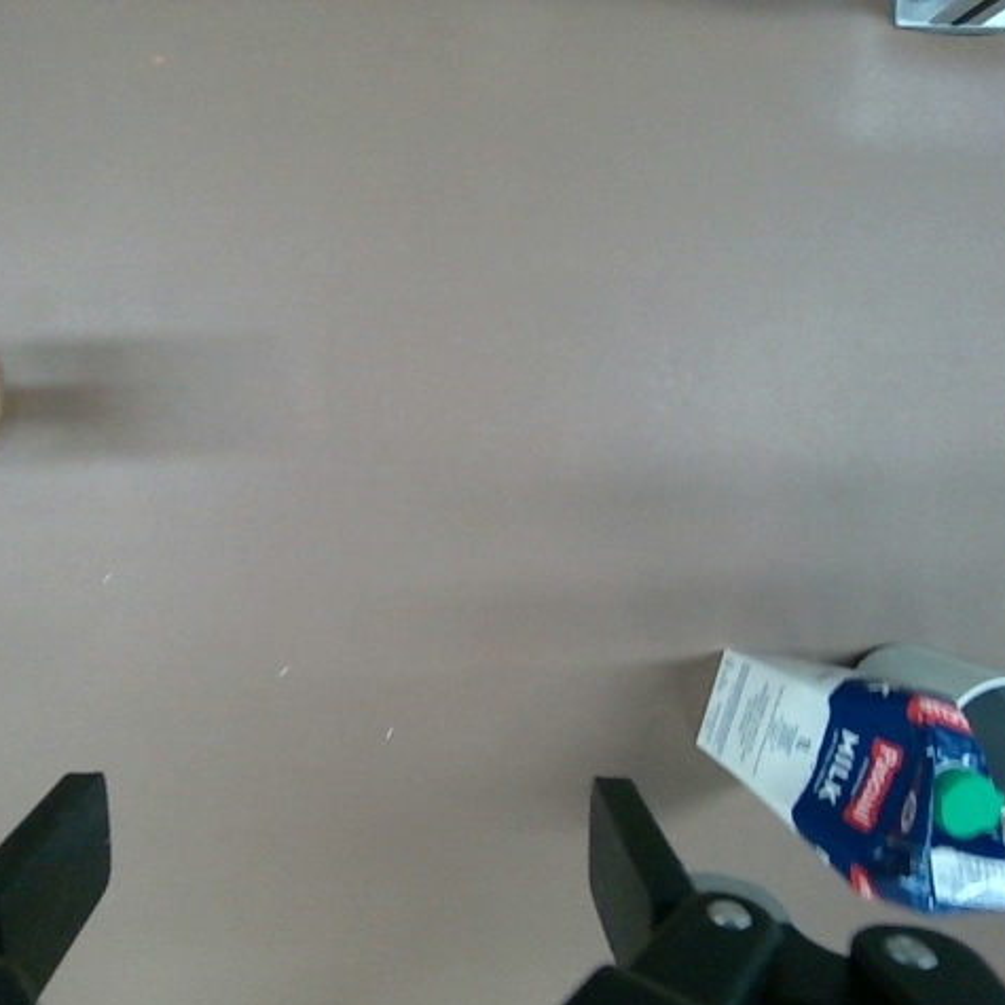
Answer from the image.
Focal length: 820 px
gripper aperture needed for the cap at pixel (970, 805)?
3.3 centimetres
